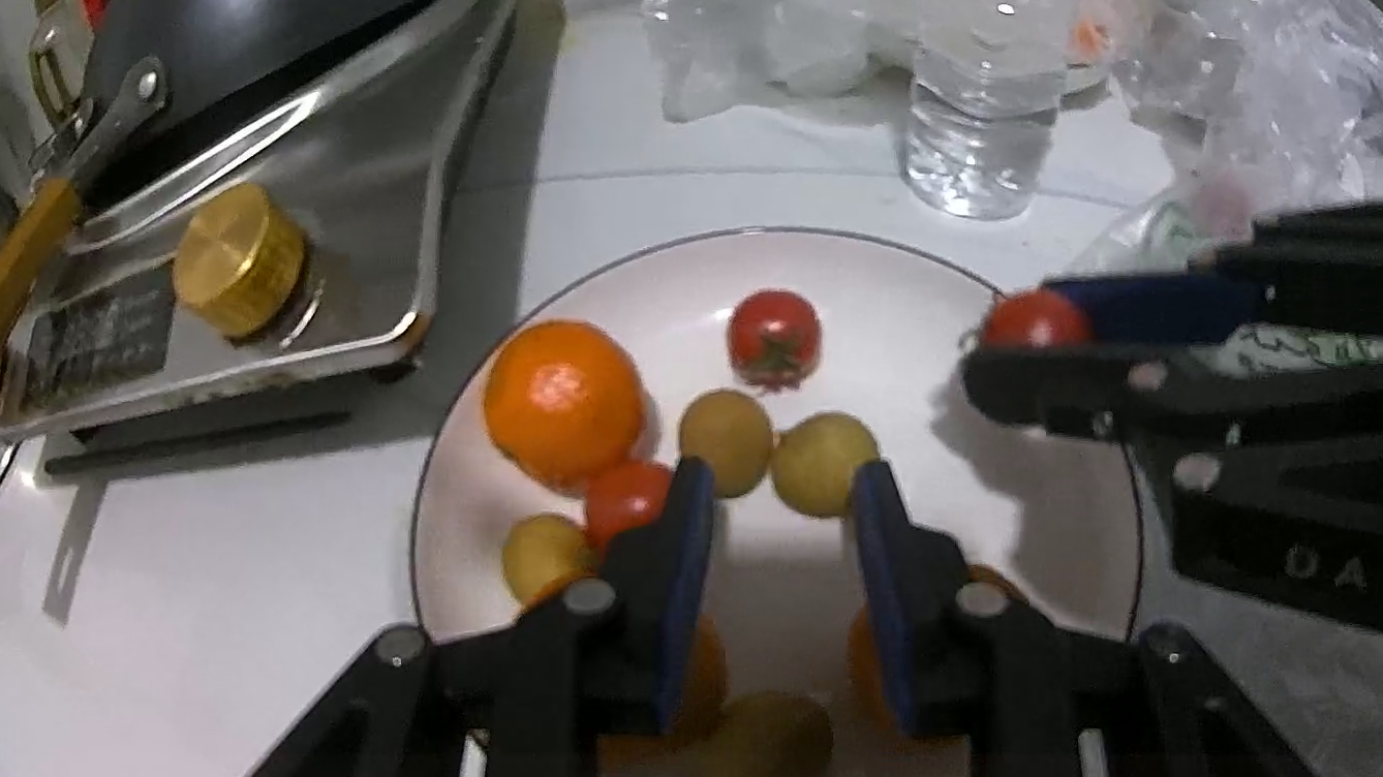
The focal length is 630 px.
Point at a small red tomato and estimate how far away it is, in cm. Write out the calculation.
Location: (772, 338)
Endpoints: (774, 289), (774, 390)
Apparent size = 390 − 289 = 101 px
True size ≈ 2.9 cm
Depth = focal length × true size ÷ apparent size = 630 × 2.9 ÷ 101 = 18.1 cm
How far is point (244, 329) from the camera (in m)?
0.12
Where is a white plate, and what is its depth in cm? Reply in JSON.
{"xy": [1048, 510], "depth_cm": 15.1}
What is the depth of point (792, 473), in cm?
15.1
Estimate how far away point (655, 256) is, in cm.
19.5
